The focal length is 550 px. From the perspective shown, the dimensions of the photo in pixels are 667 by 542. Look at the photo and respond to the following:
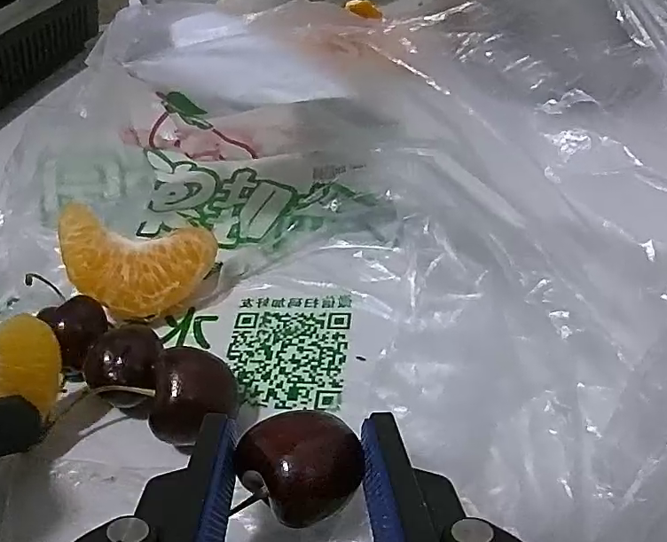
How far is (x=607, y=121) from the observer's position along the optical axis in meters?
0.126

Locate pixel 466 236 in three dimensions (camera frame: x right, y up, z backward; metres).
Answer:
(0.044, 0.011, -0.177)

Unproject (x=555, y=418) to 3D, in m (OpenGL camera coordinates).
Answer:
(0.057, -0.037, -0.128)

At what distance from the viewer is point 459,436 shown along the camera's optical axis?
14.2 centimetres

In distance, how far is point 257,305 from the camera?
200 mm

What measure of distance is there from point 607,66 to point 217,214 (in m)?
0.174

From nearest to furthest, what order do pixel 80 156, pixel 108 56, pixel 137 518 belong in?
1. pixel 137 518
2. pixel 108 56
3. pixel 80 156

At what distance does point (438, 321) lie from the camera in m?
0.176

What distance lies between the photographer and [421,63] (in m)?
0.154

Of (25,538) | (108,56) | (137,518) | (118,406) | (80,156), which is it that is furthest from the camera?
(80,156)

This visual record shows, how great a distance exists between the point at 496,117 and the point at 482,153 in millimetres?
14

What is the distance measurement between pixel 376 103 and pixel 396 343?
83mm

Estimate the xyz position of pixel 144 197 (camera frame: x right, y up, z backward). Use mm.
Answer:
(-87, 34, -240)

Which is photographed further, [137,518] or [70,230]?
[70,230]

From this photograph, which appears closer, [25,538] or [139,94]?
[25,538]

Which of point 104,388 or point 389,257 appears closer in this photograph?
point 104,388

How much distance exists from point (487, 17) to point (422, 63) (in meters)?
0.025

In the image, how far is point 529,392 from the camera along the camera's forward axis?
0.140 metres

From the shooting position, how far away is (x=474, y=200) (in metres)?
0.172

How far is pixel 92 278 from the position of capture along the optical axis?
0.601ft

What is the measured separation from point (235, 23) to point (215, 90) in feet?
0.088

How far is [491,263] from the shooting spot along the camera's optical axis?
0.171m

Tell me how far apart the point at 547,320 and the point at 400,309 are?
0.187 ft
